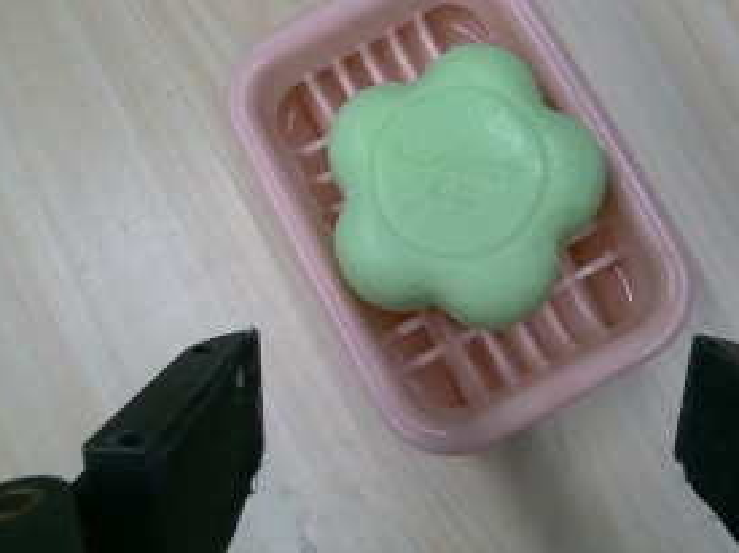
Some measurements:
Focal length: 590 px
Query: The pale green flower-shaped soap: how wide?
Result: 5.8 cm
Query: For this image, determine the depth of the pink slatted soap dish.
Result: 14.8 cm
